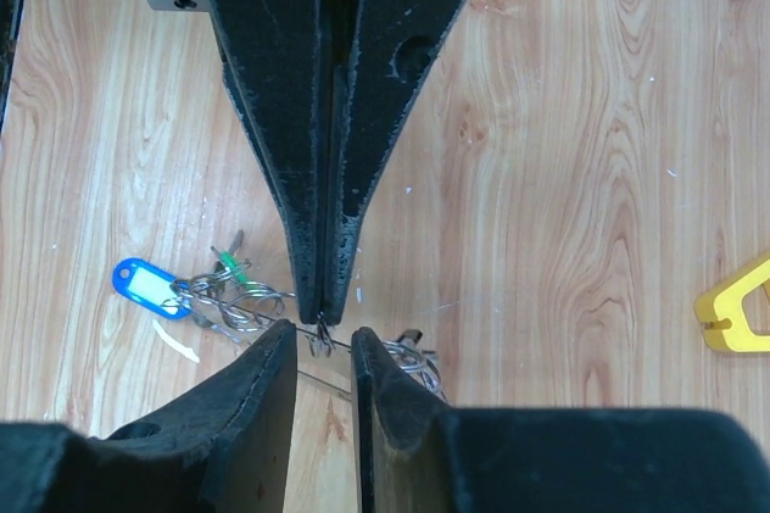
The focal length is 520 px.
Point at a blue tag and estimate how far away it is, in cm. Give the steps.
Pixel: (141, 282)
Opposite edges: (143, 306), (162, 271)
Size in pixels = sqrt((162 - 143)^2 + (306 - 271)^2) = 40 px
True size ≈ 2.2 cm
Distance from the camera = focal length * true size / size in pixels = 520 * 2.2 / 40 = 28.6 cm
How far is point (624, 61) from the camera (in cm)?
34.3
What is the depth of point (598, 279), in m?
0.322
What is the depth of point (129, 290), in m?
0.290
